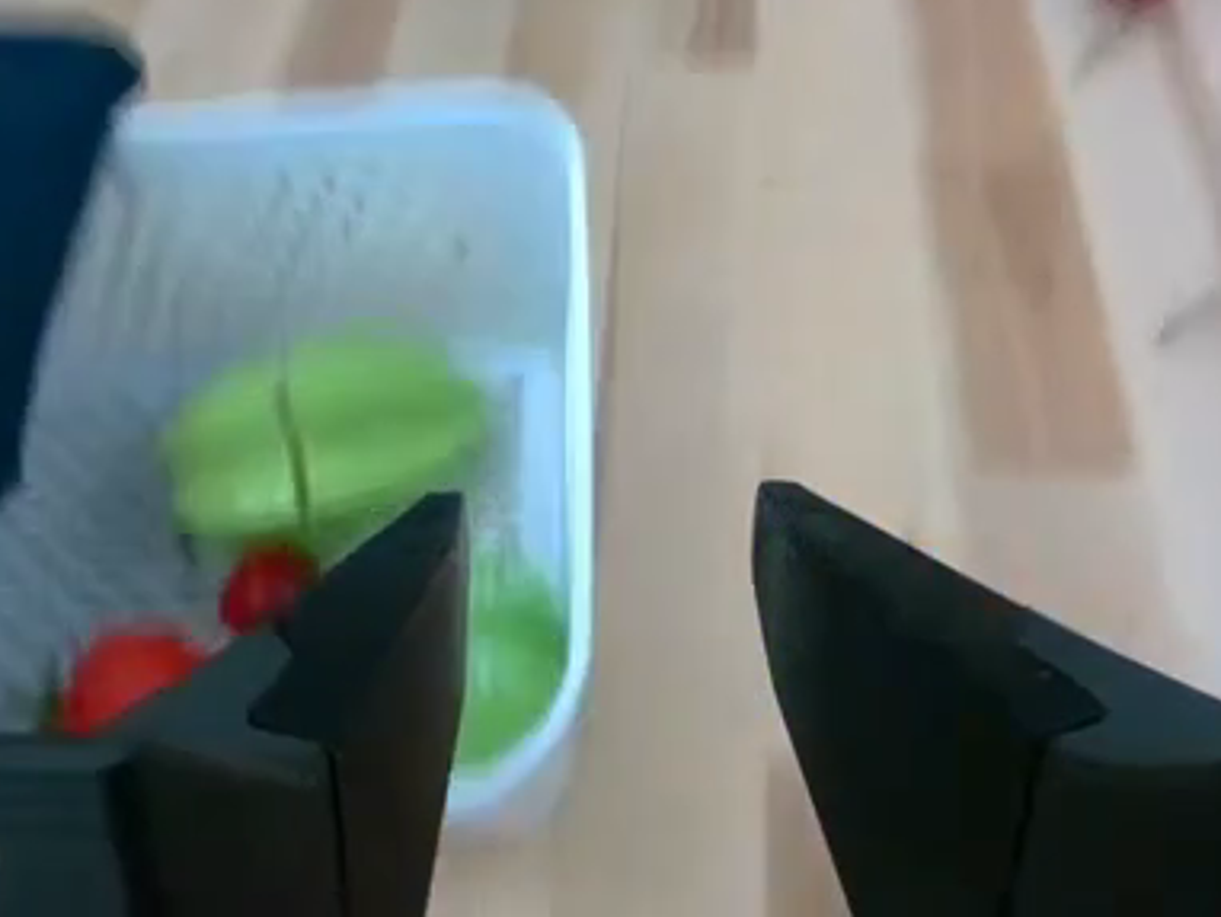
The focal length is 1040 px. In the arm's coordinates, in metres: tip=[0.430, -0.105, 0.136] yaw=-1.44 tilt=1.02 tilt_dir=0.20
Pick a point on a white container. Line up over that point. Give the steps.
White container: at (439, 170)
Going straight down, the gripper lands at: (625, 852)
Error right in the picture ≈ -0.034 m
Error up in the picture ≈ 0.133 m
Picture right, in the arm's axes = (cos(yaw), sin(yaw)) = (cos(-1.44), sin(-1.44)) = (0.130, -0.991)
Picture up, in the arm's axes = (-sin(yaw), cos(yaw)) = (0.991, 0.130)
Move = error right * picture right + error up * picture up = -0.034 * (0.130, -0.991) + 0.133 * (0.991, 0.130) = (0.127, 0.051) m
New position = tip + move = (0.430, -0.105) + (0.127, 0.051) = (0.557, -0.054) m
Distance to move = sqrt(0.127^2 + 0.051^2) = 0.137 m
Lined up before the move (within 0.02 m)? 0.137 >= 0.02, so no
